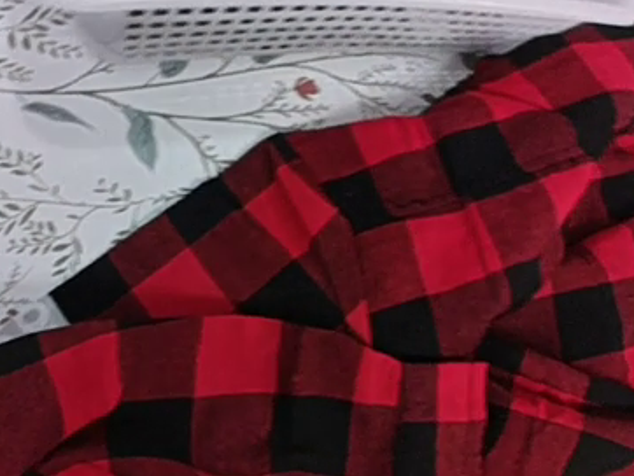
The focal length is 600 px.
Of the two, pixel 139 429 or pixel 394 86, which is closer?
pixel 139 429

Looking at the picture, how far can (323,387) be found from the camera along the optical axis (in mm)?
259

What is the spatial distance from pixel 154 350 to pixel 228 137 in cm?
12.3

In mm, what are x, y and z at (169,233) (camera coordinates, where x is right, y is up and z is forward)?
(-72, 2, 283)

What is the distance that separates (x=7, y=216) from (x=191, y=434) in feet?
0.452

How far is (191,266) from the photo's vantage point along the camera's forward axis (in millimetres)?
282

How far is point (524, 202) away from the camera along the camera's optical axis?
0.283 metres

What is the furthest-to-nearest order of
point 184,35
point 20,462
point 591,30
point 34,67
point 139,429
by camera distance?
point 591,30, point 34,67, point 184,35, point 139,429, point 20,462

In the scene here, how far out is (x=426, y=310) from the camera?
267mm

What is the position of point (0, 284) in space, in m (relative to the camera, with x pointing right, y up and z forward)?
(-0.149, -0.021, 0.254)

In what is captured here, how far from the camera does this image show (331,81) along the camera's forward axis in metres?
0.344

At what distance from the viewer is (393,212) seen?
0.950 feet

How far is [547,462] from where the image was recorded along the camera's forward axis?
0.260 meters

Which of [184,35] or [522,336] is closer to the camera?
[184,35]

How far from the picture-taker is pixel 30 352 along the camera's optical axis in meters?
0.208

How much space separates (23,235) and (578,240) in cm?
31.2

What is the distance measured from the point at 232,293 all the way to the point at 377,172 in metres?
0.094

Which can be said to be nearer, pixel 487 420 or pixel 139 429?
pixel 139 429

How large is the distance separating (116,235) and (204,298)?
0.174ft

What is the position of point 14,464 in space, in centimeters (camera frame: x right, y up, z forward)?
(-11.2, -8.3, 19.0)

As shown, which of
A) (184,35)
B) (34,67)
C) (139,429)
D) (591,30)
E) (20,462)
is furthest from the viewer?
(591,30)

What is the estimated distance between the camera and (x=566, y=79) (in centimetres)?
31.8
